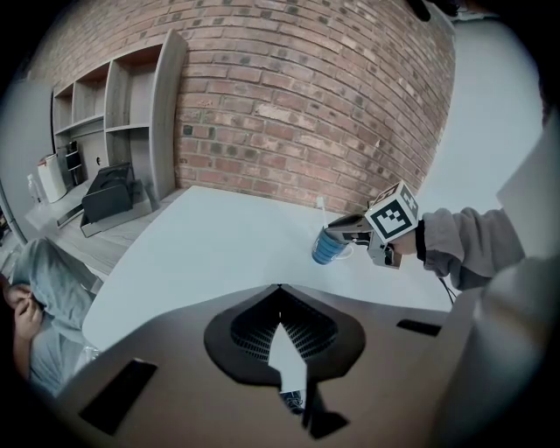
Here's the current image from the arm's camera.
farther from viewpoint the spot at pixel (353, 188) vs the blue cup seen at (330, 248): the spot at pixel (353, 188)
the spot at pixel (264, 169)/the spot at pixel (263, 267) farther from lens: the spot at pixel (264, 169)
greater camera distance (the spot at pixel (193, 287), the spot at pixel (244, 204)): the spot at pixel (244, 204)
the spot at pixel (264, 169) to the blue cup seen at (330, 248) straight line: 15.5 inches
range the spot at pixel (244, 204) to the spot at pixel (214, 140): 10.7 inches
